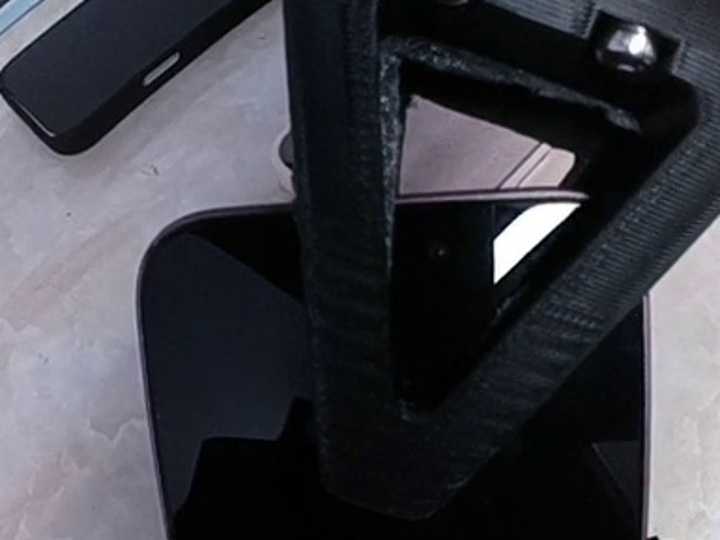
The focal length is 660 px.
### What distance is the surface at (75,432) from the camera at?
190 mm

### Guess how far the surface at (361,505) is from the lens.
83 mm

### Less than 60 mm from the camera: is that where the surface at (638,397) is?
nope

### Please estimate how far the surface at (528,273) lies from the surface at (75,432).
163 mm

### Say how far the surface at (638,397) is from the surface at (361,505).
41 mm

### Need depth of the surface at (653,60) from the camera.
62 mm

### The surface at (573,256) — depth?
74 mm

### Along the viewing direction, how far away is the surface at (42,266)?
221 mm

